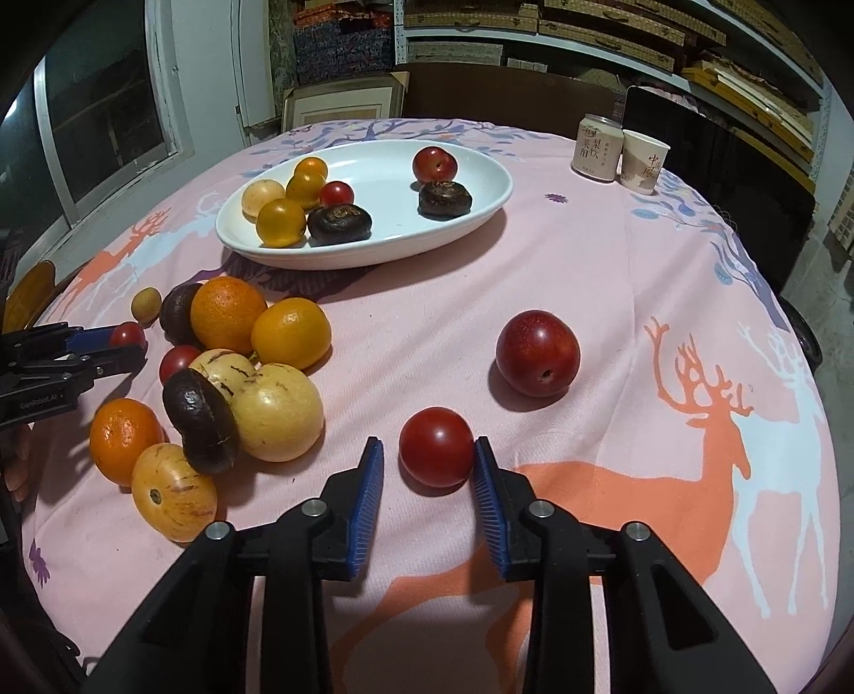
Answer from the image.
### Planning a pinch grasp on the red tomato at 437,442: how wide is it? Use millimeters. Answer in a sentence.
The real width of the red tomato at 437,442 is roughly 26mm.

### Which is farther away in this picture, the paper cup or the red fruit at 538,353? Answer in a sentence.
In this photo, of the paper cup and the red fruit at 538,353, the more distant one is the paper cup.

